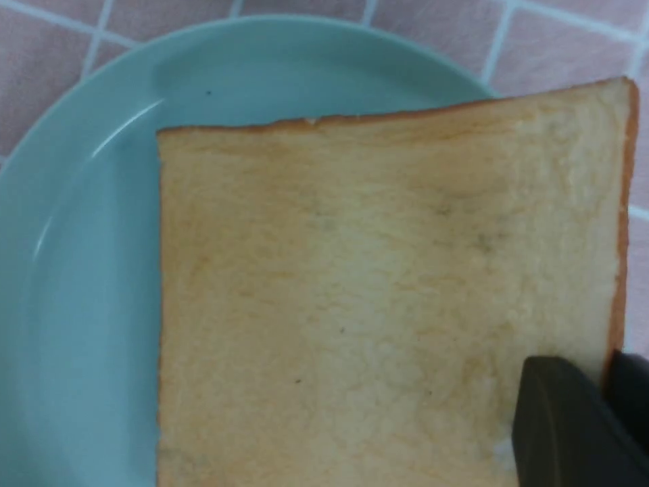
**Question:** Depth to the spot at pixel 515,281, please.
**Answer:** 0.128 metres

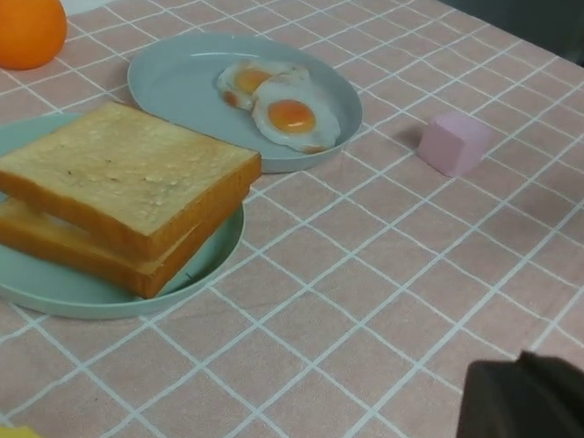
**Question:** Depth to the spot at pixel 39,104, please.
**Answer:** 0.578 metres

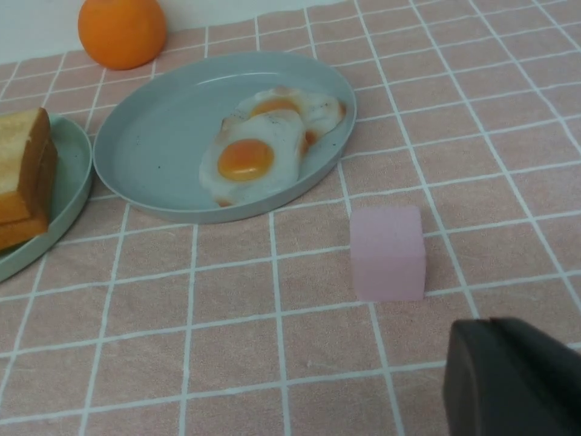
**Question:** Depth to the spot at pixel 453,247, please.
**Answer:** 0.300 metres

